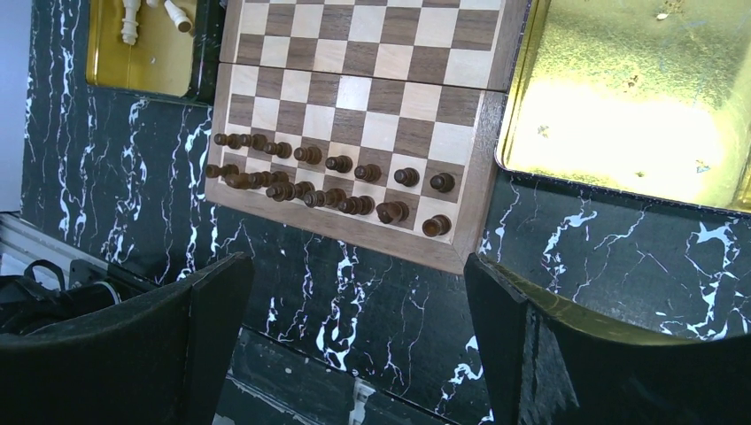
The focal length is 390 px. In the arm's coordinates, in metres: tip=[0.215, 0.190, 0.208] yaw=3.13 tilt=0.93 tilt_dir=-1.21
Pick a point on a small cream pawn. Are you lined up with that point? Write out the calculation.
Small cream pawn: at (183, 26)
Where the gripper would land, going straight down: (457, 232)
Gap right in the image: about -0.308 m
Gap up in the image: about 0.222 m
Image right, in the arm's axes = (cos(yaw), sin(yaw)) = (cos(3.13), sin(3.13)) = (-1.000, 0.012)
Image up, in the arm's axes = (-sin(yaw), cos(yaw)) = (-0.012, -1.000)
Move = gap right * image right + gap up * image up = -0.308 * (-1.000, 0.012) + 0.222 * (-0.012, -1.000) = (0.305, -0.226) m
New position = tip + move = (0.215, 0.190) + (0.305, -0.226) = (0.520, -0.036) m
Distance to move = sqrt(0.305^2 + (-0.226)^2) = 0.380 m
Lined up (within 0.02 m)? 0.380 >= 0.02, so no
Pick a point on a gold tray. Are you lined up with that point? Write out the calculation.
Gold tray: at (627, 119)
Where the gripper would land, going straight down: (457, 232)
Gap right in the image: about 0.116 m
Gap up in the image: about 0.082 m
Image right, in the arm's axes = (cos(yaw), sin(yaw)) = (cos(3.13), sin(3.13)) = (-1.000, 0.012)
Image up, in the arm's axes = (-sin(yaw), cos(yaw)) = (-0.012, -1.000)
Move = gap right * image right + gap up * image up = 0.116 * (-1.000, 0.012) + 0.082 * (-0.012, -1.000) = (-0.117, -0.081) m
New position = tip + move = (0.215, 0.190) + (-0.117, -0.081) = (0.098, 0.109) m
Distance to move = sqrt((-0.117)^2 + (-0.081)^2) = 0.142 m
Lined up (within 0.02 m)? 0.142 >= 0.02, so no
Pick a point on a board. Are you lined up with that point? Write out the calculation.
Board: at (437, 42)
Where the gripper would land, going straight down: (457, 232)
Gap right in the image: about -0.016 m
Gap up in the image: about 0.149 m
Image right, in the arm's axes = (cos(yaw), sin(yaw)) = (cos(3.13), sin(3.13)) = (-1.000, 0.012)
Image up, in the arm's axes = (-sin(yaw), cos(yaw)) = (-0.012, -1.000)
Move = gap right * image right + gap up * image up = -0.016 * (-1.000, 0.012) + 0.149 * (-0.012, -1.000) = (0.014, -0.149) m
New position = tip + move = (0.215, 0.190) + (0.014, -0.149) = (0.229, 0.041) m
Distance to move = sqrt(0.014^2 + (-0.149)^2) = 0.150 m
Lined up (within 0.02 m)? 0.150 >= 0.02, so no
